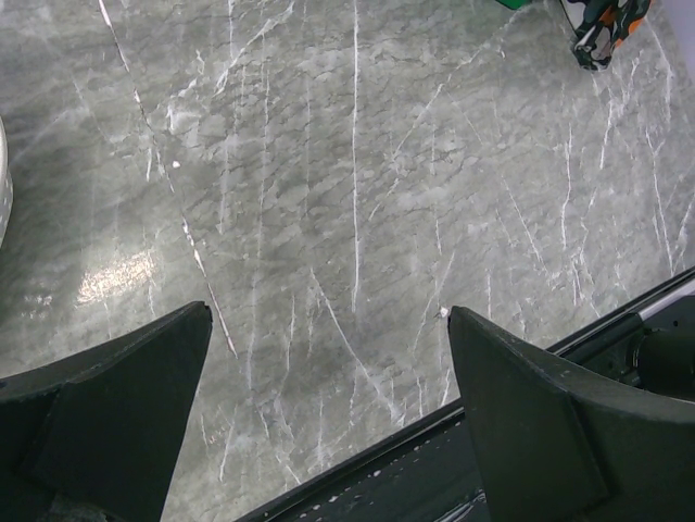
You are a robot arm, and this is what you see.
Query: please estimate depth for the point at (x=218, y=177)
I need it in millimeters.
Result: 321 millimeters
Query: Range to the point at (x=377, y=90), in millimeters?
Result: 371 millimeters
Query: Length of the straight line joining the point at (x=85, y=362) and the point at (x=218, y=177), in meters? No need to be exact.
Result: 0.25 meters
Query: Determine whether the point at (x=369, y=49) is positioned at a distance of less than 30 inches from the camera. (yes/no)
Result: Yes
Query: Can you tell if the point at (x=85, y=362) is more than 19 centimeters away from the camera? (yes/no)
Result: No
